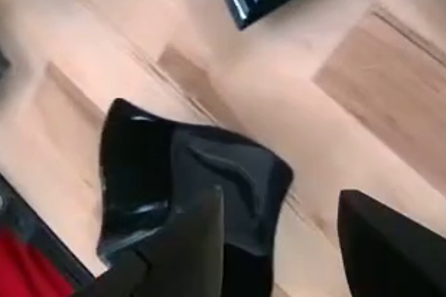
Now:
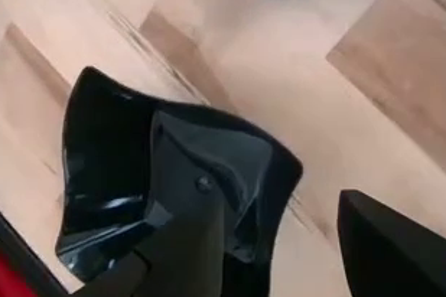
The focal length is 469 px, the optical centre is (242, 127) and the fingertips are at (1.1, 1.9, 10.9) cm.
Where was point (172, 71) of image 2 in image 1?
[187, 97]
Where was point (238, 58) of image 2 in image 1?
[241, 83]
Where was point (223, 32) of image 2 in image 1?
[226, 63]
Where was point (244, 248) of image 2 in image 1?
[258, 244]
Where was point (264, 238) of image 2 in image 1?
[268, 234]
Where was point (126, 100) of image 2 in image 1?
[150, 123]
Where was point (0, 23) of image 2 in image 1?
[40, 62]
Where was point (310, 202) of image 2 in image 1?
[307, 201]
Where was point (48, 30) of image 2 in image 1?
[81, 67]
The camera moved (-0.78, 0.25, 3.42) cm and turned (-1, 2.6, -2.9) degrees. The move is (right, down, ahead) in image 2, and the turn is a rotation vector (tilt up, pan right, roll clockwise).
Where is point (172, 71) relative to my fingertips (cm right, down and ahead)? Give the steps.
In image 1: (187, 97)
Lens distortion: small, but the point shifts too little to triangulate reliably
Depth by eye ≈ 18.6 cm
Right of the camera = (x − centre x) × depth ÷ focal length = (172 − 242) × 18.6 ÷ 469 = -2.8 cm
Down from the camera = (y − centre y) × depth ÷ focal length = (71 − 127) × 18.6 ÷ 469 = -2.2 cm
Offset = (right, down, depth) − fingertips = (-2.8, -2.2, 18.6) − (1.1, 1.9, 10.9) = (-3.9, -4.1, 7.7) cm
Would closing now pinch that exact spot? no
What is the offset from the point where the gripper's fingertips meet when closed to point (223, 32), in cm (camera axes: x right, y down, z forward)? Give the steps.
In image 1: (226, 63)
Lens distortion: small
Without the rotation = (226, 63) rotated by (1, -2.6, 2.9) degrees = (208, 53)
Parallax in y = 53 − 32 = 21 px
Pixels from centre = 53 − 127 = -74 px
Depth = (focal length × move down − pixels from centre × move ahead) ÷ parallax = (469 × 0.25 − (-74) × 3.42) ÷ 21 = (117.25 − (-253.08)) ÷ 21 = 370.33 ÷ 21 = 17.6 cm
Right of the camera = (x − centre x) × depth ÷ focal length = (223 − 242) × 17.6 ÷ 469 = -0.7 cm
Down from the camera = (y − centre y) × depth ÷ focal length = (32 − 127) × 17.6 ÷ 469 = -3.6 cm
Offset = (right, down, depth) − fingertips = (-0.7, -3.6, 17.6) − (1.1, 1.9, 10.9) = (-1.8, -5.5, 6.7) cm
Would closing now pinch that exact spot? no
